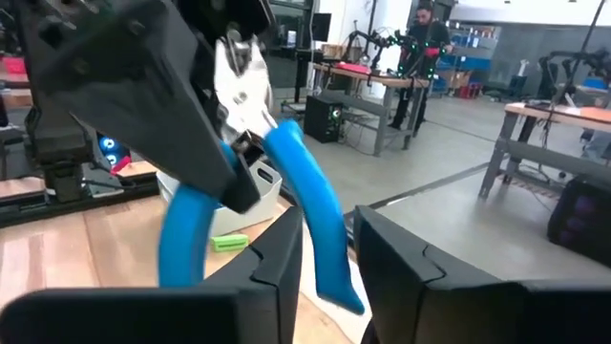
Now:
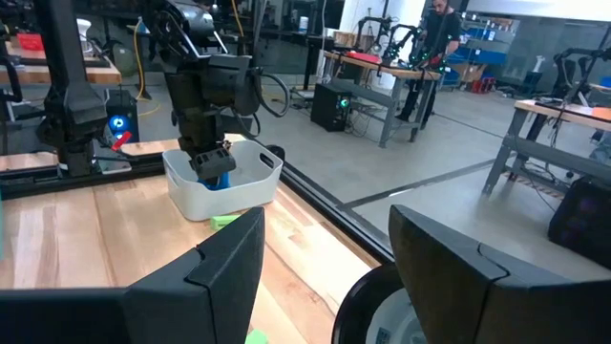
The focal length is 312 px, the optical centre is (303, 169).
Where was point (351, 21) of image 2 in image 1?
[339, 34]
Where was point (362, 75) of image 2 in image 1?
[352, 85]
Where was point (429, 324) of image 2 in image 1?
on the gripper
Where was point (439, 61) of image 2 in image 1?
[427, 69]
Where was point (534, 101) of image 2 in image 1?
[523, 104]
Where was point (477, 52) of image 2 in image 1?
[463, 58]
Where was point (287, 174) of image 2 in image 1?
[286, 188]
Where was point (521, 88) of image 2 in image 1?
[507, 92]
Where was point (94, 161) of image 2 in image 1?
[83, 185]
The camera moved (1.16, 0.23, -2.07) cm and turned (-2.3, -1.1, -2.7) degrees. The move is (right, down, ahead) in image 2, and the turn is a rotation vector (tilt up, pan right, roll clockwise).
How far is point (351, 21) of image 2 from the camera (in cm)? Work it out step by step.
Match in image 1: (339, 34)
Lens distortion: small
With the camera's turn undone = (339, 34) rotated by (2.3, 1.1, 2.7) degrees = (353, 21)
Shift in x = 353 - 351 = 2 px, too small to triangulate
Estimated depth ≈ 395.7 cm
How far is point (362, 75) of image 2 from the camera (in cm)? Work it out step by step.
Match in image 1: (352, 85)
Lens distortion: small
With the camera's turn undone = (352, 85) rotated by (2.3, 1.1, 2.7) degrees = (363, 74)
Shift in x = 363 - 362 = 1 px, too small to triangulate
Estimated depth ≈ 374.5 cm
